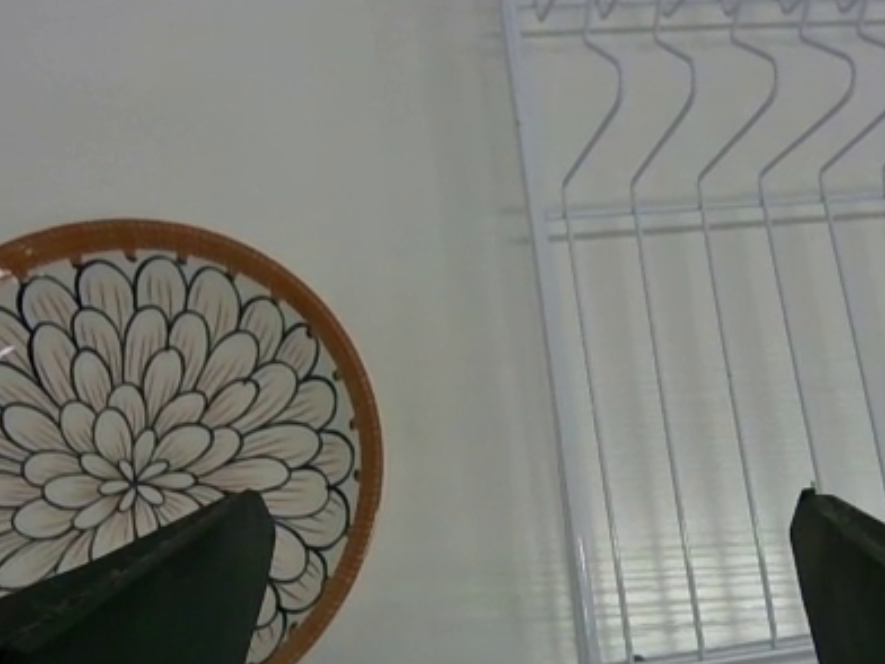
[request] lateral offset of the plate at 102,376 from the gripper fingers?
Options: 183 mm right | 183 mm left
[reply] 183 mm left
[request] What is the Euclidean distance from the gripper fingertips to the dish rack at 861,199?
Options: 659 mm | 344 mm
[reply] 344 mm
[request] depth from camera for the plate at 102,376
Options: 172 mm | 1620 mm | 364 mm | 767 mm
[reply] 364 mm
